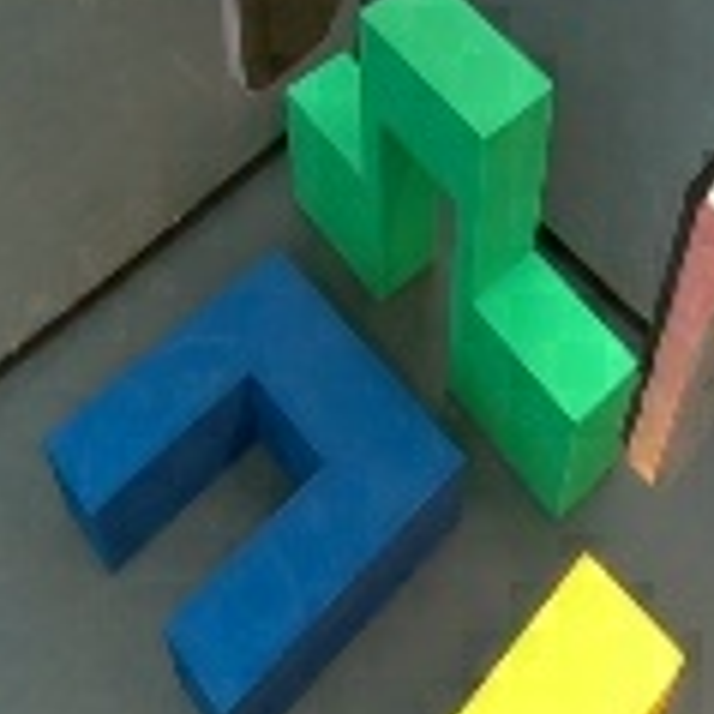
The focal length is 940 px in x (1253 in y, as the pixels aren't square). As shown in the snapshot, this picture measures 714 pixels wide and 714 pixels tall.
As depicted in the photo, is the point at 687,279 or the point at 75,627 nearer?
the point at 687,279

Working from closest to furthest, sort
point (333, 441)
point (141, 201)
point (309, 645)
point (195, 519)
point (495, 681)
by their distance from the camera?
point (495, 681), point (309, 645), point (333, 441), point (195, 519), point (141, 201)

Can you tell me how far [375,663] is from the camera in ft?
1.003

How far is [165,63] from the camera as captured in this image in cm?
39.0

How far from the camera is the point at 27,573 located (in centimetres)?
32.6

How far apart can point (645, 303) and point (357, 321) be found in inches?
4.47

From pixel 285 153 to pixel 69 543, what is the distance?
164 millimetres

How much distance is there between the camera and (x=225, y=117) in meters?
0.403

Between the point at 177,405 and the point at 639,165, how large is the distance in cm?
19.1

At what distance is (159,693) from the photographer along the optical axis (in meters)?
0.303

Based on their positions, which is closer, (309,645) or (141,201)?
(309,645)

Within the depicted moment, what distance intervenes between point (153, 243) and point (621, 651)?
0.231 m

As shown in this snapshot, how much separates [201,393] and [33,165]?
104 mm

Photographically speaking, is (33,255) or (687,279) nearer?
(687,279)

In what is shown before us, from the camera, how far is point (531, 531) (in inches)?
12.91

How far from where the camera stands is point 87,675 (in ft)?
1.005

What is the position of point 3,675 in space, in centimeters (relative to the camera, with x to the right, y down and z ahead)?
(-11.5, 7.8, 30.7)

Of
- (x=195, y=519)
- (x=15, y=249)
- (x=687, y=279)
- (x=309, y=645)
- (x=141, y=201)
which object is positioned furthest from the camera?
(x=141, y=201)

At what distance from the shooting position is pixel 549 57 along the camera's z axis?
0.393m

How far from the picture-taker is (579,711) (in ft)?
0.844

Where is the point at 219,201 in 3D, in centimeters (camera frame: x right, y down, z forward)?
(-5.9, -5.0, 41.0)

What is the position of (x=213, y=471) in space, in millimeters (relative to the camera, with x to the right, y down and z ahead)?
(-51, 31, 339)

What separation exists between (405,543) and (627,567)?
0.080 meters
